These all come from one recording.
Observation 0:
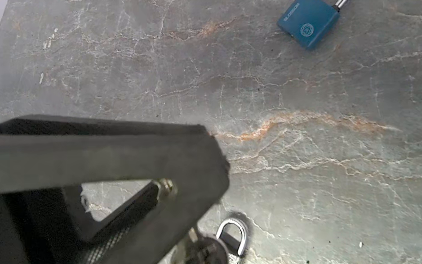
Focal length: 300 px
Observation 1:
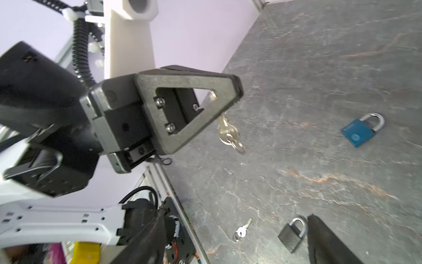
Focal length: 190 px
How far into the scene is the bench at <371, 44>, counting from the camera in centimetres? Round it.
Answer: 34
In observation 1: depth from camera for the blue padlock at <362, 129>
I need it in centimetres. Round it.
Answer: 29
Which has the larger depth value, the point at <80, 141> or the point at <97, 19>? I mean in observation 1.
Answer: point at <80, 141>
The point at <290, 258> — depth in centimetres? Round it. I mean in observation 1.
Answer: 31
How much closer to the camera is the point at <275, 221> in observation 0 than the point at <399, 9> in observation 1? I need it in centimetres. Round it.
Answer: 7
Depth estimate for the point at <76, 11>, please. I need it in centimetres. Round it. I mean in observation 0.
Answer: 41
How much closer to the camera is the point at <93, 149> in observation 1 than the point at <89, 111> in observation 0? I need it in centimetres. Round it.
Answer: 15
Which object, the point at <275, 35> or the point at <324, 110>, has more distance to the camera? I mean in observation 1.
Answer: point at <275, 35>
